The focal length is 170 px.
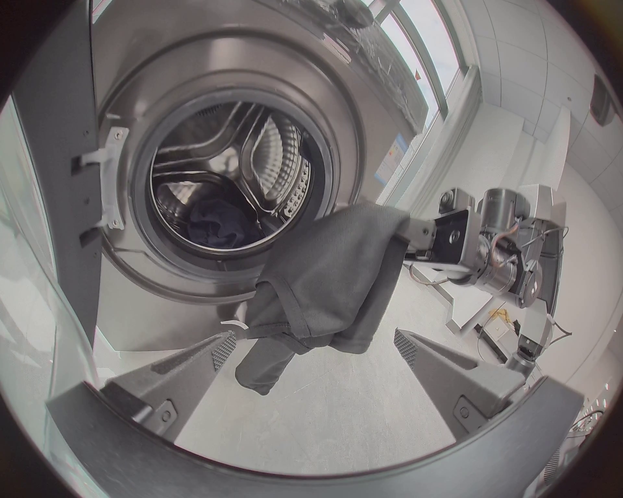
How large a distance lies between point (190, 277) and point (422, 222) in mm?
346

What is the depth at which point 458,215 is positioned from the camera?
116 millimetres

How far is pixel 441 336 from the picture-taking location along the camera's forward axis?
3.563ft

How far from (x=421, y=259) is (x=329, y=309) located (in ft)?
0.34

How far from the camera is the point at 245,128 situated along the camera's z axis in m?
0.38

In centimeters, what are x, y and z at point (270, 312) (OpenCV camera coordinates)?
(-4.1, 6.3, 16.0)

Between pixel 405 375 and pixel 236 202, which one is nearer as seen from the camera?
pixel 236 202

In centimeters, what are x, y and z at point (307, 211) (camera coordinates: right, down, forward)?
(-0.8, -7.8, 35.2)

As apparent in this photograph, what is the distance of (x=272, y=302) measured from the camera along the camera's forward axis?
0.521 feet

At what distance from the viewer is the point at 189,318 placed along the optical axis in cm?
31.2

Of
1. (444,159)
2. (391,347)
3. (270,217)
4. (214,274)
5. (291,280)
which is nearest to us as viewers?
(291,280)

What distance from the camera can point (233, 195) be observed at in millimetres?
480

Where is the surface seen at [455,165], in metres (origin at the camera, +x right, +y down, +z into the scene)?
(1.899, -1.090, 1.647)

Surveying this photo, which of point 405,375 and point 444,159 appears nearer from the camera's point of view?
point 405,375

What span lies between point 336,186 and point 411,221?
19.7 cm

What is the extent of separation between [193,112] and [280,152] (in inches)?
15.99

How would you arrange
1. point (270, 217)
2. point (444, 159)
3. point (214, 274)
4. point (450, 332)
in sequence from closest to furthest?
point (214, 274) → point (270, 217) → point (450, 332) → point (444, 159)

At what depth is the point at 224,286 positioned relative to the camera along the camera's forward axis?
32.3 cm

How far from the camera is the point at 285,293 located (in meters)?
0.14

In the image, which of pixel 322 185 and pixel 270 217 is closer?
pixel 322 185

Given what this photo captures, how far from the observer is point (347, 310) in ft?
0.45

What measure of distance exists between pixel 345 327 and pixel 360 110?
1.008 ft

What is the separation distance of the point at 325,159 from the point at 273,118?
1.041 ft
